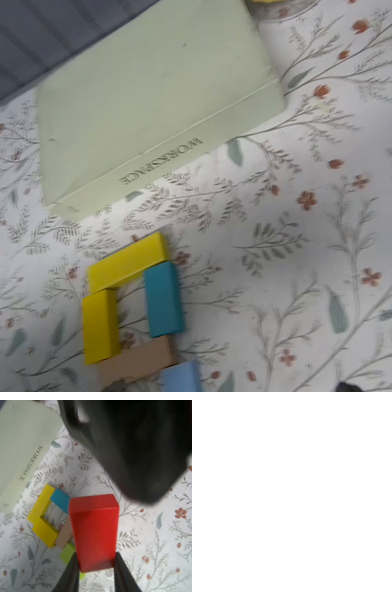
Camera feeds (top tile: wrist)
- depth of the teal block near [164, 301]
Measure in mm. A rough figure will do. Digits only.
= 267
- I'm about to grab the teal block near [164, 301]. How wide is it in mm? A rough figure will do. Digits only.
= 34
